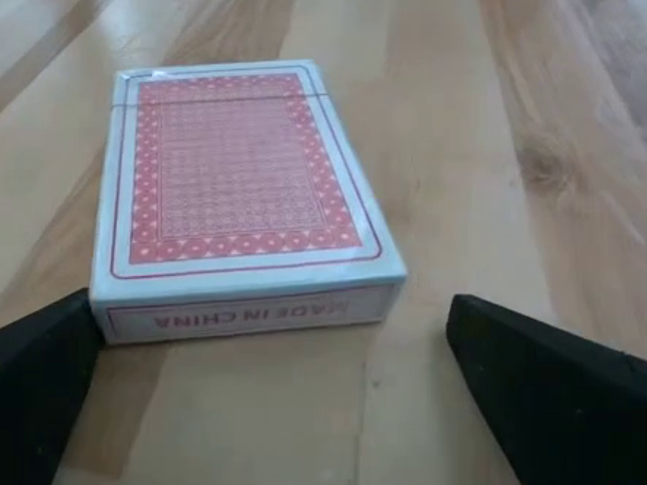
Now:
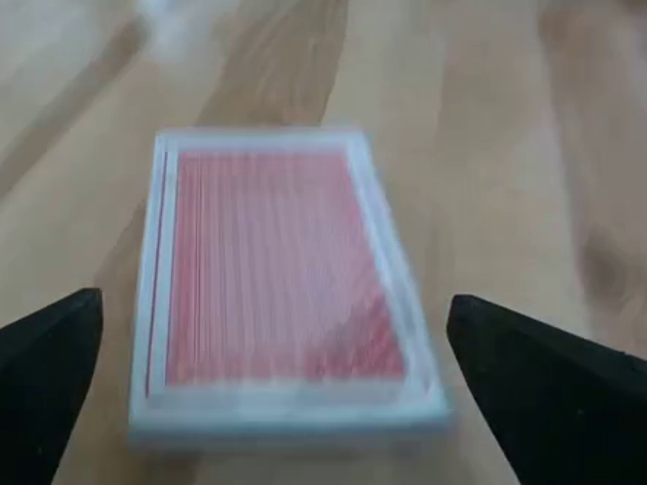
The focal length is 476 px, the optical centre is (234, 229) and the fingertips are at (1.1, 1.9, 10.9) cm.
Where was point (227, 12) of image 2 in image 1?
out of view
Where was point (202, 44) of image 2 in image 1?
[159, 5]
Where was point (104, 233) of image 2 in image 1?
[62, 173]
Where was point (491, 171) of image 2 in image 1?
[434, 93]
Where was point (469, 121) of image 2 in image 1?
[412, 55]
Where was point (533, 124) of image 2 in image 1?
[471, 54]
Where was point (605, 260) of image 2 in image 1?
[543, 158]
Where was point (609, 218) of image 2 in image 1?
[543, 125]
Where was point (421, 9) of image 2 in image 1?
out of view
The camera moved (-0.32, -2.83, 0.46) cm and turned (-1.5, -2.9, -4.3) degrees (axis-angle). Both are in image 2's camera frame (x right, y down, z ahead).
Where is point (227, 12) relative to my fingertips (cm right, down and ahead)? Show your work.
Same point in image 1: out of view, so can't triangulate
Depth by eye ≈ 25.1 cm
Right of the camera = (x - centre x) · depth / focal length = (227 - 234) · 25.1 / 476 = -0.4 cm
Down from the camera = (y - centre y) · depth / focal length = (12 - 229) · 25.1 / 476 = -11.4 cm
Offset = (right, down, depth) - fingertips = (-0.4, -11.4, 25.1) - (1.1, 1.9, 10.9) = (-1.5, -13.3, 14.2) cm
Between the fingers? no
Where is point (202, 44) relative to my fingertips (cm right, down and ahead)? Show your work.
Same point in image 1: (159, 5)
Lens distortion: small
Without the rotation = (159, 5) rotated by (1.5, 2.9, 4.3) degrees = (200, -13)
Disparity in y = -13 - 44 = -57 px
Pixels from centre = -13 - 229 = -242 px
Depth = (focal length · move down - pixels from centre · move ahead) / disparity = (476 · (-2.83) - (-242) · 0.46) / (-57) = (-1347.08 - (-111.32)) / (-57) = -1235.76 / (-57) = 21.7 cm
Right of the camera = (x - centre x) · depth / focal length = (202 - 234) · 21.7 / 476 = -1.5 cm
Down from the camera = (y - centre y) · depth / focal length = (44 - 229) · 21.7 / 476 = -8.4 cm
Offset = (right, down, depth) - fingertips = (-1.5, -8.4, 21.7) - (1.1, 1.9, 10.9) = (-2.6, -10.3, 10.8) cm
Between the fingers? no
